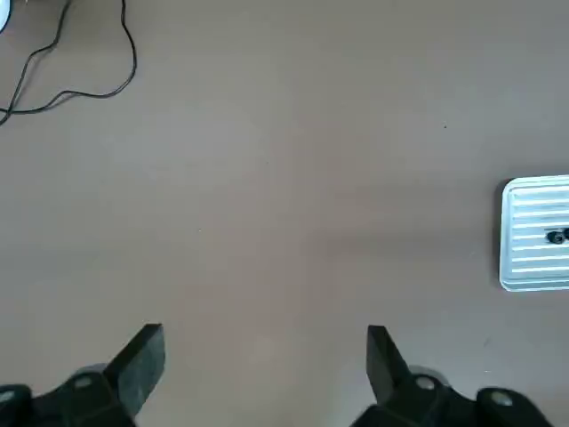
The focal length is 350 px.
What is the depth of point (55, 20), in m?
0.559
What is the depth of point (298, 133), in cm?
57.7
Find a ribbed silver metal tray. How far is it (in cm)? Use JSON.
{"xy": [534, 264], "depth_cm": 59.9}
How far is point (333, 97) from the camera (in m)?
0.566
